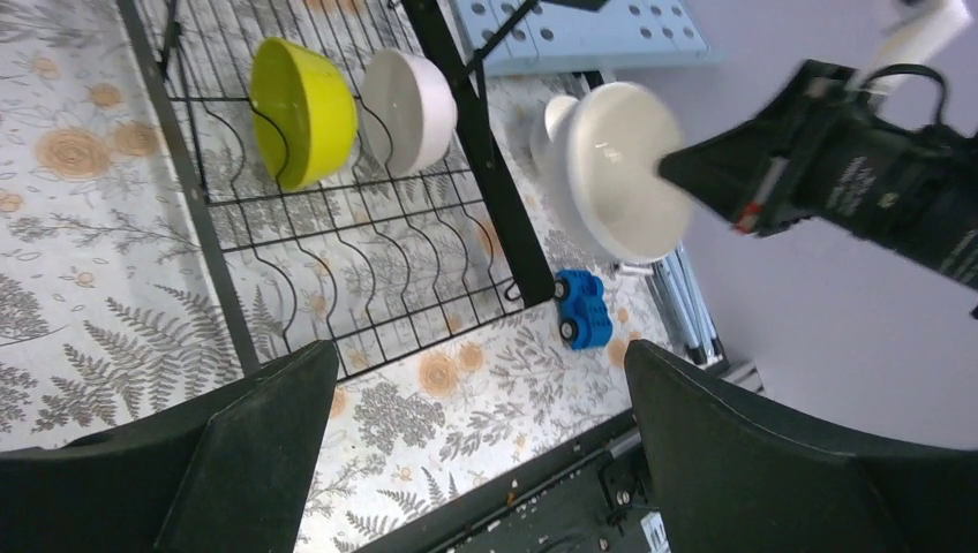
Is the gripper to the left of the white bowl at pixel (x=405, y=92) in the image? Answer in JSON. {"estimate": false}
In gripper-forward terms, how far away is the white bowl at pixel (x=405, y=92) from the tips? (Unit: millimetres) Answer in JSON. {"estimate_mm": 317}
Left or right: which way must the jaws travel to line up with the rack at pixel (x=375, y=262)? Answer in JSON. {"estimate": "left"}
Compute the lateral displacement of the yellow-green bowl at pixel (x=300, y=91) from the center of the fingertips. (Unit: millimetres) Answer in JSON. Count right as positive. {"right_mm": -143}
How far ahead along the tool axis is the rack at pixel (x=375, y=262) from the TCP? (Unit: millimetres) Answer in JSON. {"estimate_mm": 230}
